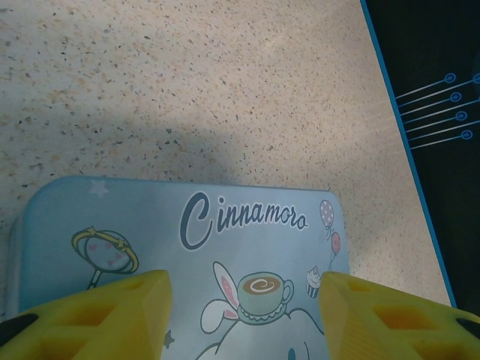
Query: Relative to my fingertips, how far to the side is the pale blue metal tin located at (68, 211) (centimeters)? Number only. Count right as positive.
Result: -5.1
